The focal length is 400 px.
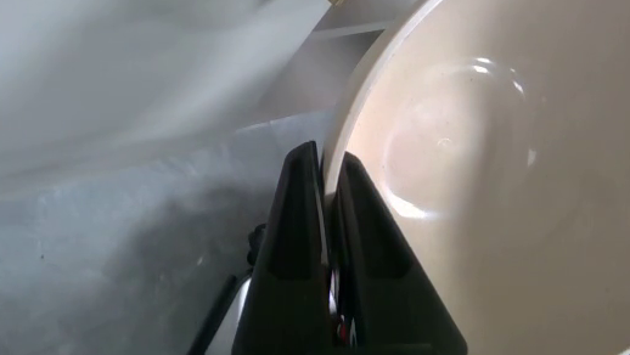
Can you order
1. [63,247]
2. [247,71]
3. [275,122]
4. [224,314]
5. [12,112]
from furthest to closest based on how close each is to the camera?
1. [275,122]
2. [63,247]
3. [224,314]
4. [247,71]
5. [12,112]

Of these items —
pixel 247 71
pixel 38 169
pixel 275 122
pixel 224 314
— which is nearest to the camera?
pixel 247 71

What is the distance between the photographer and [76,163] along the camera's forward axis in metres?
0.396

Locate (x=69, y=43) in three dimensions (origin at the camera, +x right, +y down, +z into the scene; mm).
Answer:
(-122, -67, 188)

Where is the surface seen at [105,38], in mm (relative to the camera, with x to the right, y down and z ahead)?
(-107, -71, 195)

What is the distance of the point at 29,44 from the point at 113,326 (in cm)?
58.1

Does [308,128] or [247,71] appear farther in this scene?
[308,128]

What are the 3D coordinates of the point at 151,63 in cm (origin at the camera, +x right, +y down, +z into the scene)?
(-10.3, -7.2, 24.3)

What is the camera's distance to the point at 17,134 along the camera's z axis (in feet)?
0.885

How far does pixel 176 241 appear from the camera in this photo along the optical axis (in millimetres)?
686

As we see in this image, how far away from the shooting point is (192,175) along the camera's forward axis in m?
0.713

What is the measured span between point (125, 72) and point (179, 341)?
22.31 inches

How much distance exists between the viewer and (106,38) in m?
0.196

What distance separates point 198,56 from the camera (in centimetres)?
25.9

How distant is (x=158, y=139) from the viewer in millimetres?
425

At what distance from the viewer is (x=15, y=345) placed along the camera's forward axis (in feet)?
1.861

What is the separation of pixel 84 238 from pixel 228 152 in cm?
28.6

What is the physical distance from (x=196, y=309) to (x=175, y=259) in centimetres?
9.6

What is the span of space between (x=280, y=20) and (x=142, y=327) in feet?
1.954

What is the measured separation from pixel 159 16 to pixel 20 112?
0.407ft

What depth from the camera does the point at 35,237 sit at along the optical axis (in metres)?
0.596

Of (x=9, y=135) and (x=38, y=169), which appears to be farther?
(x=38, y=169)

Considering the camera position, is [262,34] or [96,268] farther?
[96,268]
